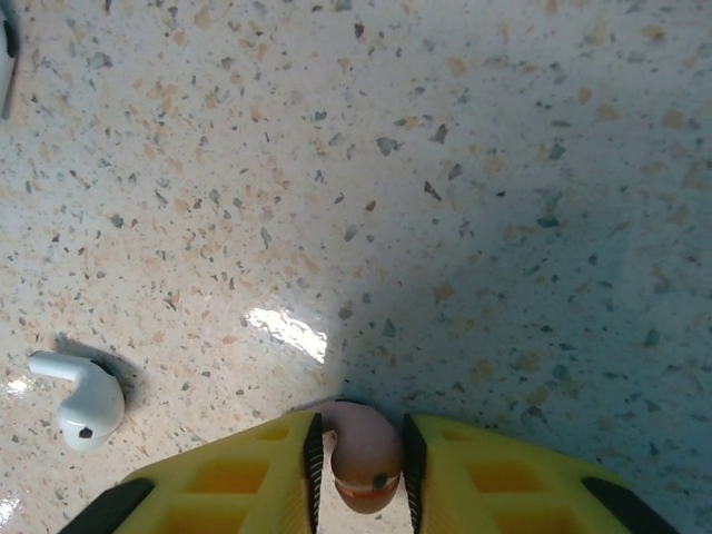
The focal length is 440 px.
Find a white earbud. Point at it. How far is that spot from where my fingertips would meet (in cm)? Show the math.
Where the fingertips would meet: pixel (364, 433), depth ≈ 9.3 cm
White earbud: pixel (83, 398), depth ≈ 10.8 cm
Forward = object depth − fingertip depth = 10.8 − 9.3 = 1.5 cm
Right of the fingertips ≈ -7.0 cm
Down from the fingertips ≈ -0.3 cm
Distance = √(forward² + right² + down²) = √(1.5² + (-7.0)² + (-0.3)²) = 7.2 cm
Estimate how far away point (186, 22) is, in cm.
9.0
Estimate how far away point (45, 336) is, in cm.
12.5
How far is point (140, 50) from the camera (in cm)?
9.5
